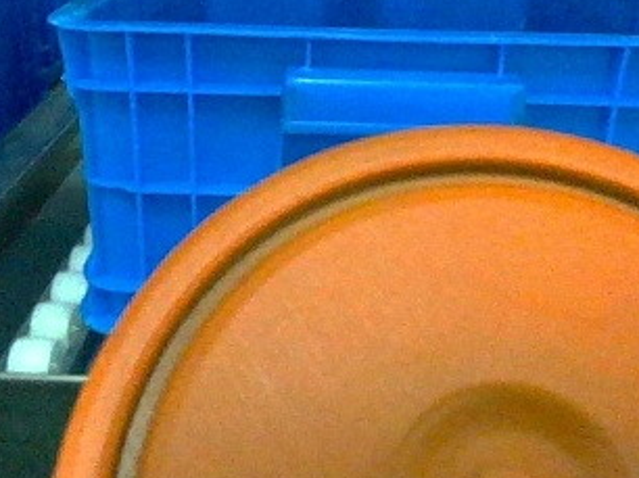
### Depth ordering question: the round orange cap near x=506, y=443 in front of the blue crate near x=401, y=57 relative to the camera? Reply YES or NO.
YES

### Depth ordering question: pixel x=95, y=291 in front of pixel x=211, y=328 relative to the camera? Reply YES or NO.
NO

### dist pixel x=78, y=92 to the blue crate near x=401, y=57 (inches)? Roughly is fine. Number only.
6

### Depth to pixel x=78, y=92, please. Give it in inches. Roughly is fine. Number only.
15

### How far from the camera would you say pixel x=224, y=74 is (inches)? Roughly is fine. Number only.
15

### From the camera's point of view, is pixel x=299, y=151 more than 30 inches away? Reply YES or NO.
NO

